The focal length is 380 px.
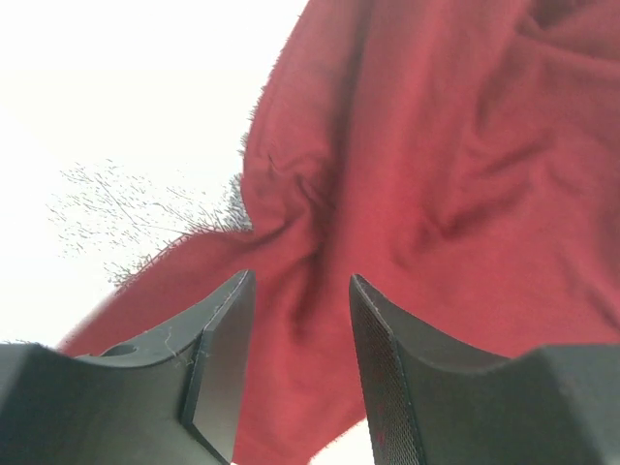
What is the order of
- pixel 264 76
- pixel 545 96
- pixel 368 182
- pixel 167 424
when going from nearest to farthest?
pixel 167 424
pixel 264 76
pixel 368 182
pixel 545 96

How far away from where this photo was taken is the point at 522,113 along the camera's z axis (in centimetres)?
22.7

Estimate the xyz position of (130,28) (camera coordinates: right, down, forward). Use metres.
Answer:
(-0.074, -0.090, 0.162)

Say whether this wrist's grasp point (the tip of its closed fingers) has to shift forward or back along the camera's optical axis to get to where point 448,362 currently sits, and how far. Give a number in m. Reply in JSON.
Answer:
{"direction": "back", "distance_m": 0.084}

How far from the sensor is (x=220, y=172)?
0.191 meters

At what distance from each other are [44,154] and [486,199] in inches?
9.37

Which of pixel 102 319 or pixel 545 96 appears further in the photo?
pixel 545 96

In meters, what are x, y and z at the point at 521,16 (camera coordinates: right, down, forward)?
(0.123, -0.123, 0.210)

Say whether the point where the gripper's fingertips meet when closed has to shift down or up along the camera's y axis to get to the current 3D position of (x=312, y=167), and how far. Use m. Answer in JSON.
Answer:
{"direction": "up", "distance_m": 0.054}

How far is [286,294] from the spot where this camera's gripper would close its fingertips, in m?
0.071

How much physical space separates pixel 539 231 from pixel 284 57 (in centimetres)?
19.5

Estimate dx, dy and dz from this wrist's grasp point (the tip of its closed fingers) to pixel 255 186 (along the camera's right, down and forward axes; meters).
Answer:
(-0.023, -0.043, 0.046)

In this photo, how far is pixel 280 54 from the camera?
182 millimetres

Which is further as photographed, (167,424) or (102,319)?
(102,319)

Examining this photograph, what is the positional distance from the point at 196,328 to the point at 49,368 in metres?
0.055

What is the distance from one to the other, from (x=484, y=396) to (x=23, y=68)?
19.8 centimetres

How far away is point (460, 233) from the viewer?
235 millimetres

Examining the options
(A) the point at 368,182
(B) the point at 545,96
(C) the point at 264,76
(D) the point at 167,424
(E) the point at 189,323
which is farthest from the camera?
(B) the point at 545,96

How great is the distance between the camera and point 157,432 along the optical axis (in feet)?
0.194

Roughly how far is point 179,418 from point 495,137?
0.229m

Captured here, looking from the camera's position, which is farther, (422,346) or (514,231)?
(514,231)

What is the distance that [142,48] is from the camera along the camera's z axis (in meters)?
0.166

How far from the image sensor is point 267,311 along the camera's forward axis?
0.217m

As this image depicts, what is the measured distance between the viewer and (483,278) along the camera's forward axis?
247 mm

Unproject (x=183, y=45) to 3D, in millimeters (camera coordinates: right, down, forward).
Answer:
(-53, -86, 169)

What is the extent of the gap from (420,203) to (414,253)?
3.1 cm

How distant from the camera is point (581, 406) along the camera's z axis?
0.031m
